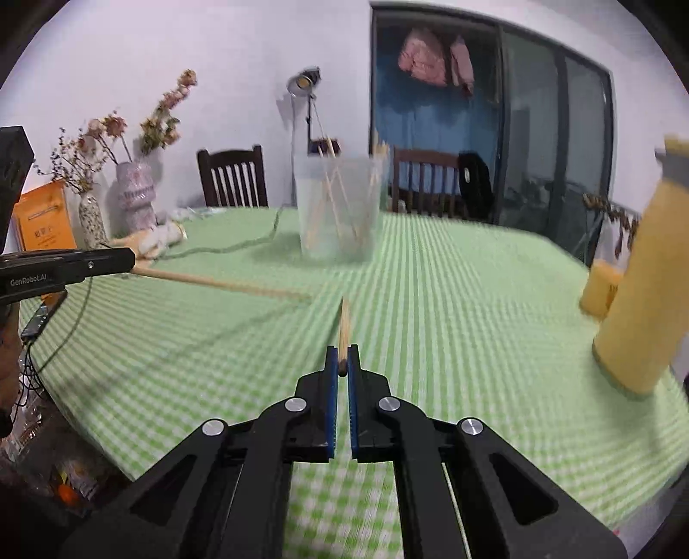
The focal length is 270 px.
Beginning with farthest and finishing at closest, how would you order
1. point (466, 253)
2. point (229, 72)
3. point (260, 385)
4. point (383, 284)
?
point (229, 72) > point (466, 253) > point (383, 284) > point (260, 385)

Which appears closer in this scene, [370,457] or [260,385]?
[370,457]

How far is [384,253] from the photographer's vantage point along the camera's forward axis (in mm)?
490

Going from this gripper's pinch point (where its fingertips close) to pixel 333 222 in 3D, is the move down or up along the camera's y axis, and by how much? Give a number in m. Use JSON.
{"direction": "up", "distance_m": 0.137}

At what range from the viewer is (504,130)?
1.553 m

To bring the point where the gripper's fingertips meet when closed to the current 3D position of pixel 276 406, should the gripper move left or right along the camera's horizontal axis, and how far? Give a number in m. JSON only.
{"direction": "left", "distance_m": 0.022}

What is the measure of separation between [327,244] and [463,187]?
3.146ft

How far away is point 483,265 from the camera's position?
454 millimetres

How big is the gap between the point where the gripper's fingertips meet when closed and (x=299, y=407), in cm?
5.3

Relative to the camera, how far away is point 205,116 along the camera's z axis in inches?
36.46

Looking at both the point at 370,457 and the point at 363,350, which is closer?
the point at 370,457

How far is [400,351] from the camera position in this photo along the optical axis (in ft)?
0.857

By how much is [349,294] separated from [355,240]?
0.359 ft

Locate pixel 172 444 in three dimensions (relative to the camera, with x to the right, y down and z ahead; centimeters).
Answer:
(-13.4, 12.7, 15.0)

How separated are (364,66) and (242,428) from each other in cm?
227.1

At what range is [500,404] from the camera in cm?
19.1

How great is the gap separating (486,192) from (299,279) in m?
1.073

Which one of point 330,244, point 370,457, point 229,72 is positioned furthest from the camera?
point 229,72

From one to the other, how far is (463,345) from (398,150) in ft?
3.617

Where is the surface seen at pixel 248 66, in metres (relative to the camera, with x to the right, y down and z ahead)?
(-0.539, -1.269, 1.079)

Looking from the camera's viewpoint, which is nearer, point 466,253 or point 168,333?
point 168,333

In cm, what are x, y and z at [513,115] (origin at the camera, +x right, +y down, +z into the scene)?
(142.2, -139.8, 150.1)

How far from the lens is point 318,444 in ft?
0.221

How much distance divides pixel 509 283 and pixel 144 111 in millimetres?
1191

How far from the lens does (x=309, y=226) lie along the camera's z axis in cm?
43.7

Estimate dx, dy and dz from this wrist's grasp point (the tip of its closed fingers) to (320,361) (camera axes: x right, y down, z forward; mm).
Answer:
(-22, 38, 121)

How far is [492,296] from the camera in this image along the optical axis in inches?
14.01
